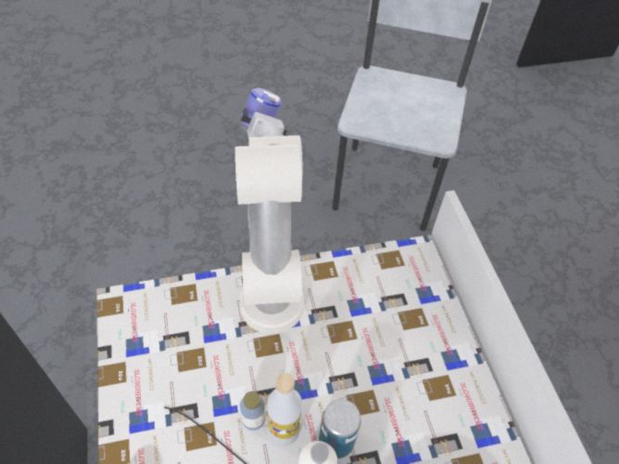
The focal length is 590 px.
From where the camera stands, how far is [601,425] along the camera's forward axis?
1.995 metres

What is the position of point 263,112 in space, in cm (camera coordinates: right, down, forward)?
(-11.7, -30.7, 150.4)

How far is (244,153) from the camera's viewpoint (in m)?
1.036

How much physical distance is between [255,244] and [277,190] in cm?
13.6

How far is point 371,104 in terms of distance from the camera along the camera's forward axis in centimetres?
225.1

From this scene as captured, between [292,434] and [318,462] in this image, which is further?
[292,434]

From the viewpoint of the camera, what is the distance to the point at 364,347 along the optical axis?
123.8 cm

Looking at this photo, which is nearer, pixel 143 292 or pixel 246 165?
pixel 246 165

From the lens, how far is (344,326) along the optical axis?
1.267 m

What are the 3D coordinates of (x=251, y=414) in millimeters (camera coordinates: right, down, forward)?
(-105, 332, 1064)

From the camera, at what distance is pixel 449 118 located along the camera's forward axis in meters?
2.220

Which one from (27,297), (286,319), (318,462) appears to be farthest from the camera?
(27,297)

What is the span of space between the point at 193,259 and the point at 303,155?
2.433 feet

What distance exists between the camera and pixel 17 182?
2.539m

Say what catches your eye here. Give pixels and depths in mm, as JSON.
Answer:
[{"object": "bottle", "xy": [284, 411], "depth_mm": 985}, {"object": "jar", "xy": [340, 426], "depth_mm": 1003}]

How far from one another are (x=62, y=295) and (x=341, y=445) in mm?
1545

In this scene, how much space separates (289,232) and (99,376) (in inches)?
19.08

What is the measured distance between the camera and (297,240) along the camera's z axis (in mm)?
2413
